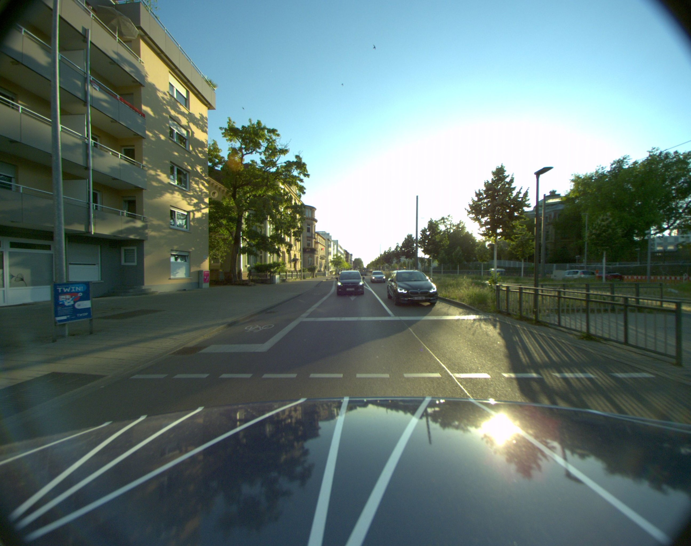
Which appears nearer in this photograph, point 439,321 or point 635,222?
point 439,321

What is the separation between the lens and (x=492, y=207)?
33.9 feet

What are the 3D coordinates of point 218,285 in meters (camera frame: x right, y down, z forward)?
(-11.45, 0.86, 21.65)

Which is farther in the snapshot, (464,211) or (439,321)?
(464,211)

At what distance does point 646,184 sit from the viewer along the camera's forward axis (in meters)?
40.7

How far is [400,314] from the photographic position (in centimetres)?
912

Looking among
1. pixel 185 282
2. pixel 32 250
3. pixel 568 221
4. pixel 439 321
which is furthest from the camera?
pixel 568 221

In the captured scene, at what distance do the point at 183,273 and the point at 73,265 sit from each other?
534cm

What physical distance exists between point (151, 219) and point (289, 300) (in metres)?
9.06

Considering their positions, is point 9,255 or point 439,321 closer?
point 439,321

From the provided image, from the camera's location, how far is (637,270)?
3133cm

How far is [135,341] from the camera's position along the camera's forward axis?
5794 mm

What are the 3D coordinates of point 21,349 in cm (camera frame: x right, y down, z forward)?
(-681, 154, 508)

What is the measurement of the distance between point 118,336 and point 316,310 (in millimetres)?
6347

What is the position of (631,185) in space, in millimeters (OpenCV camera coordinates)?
(47851, -15064, 40716)

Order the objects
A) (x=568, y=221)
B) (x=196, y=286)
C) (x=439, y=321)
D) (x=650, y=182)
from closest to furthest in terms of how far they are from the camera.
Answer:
(x=439, y=321) → (x=196, y=286) → (x=650, y=182) → (x=568, y=221)

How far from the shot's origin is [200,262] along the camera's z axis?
17866 mm

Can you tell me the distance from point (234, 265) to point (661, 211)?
79.6 m

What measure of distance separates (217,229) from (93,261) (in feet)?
38.5

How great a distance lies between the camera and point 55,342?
17.4ft

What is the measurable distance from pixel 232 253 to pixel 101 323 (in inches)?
787

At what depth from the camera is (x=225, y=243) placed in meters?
26.3

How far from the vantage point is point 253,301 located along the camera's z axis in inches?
505
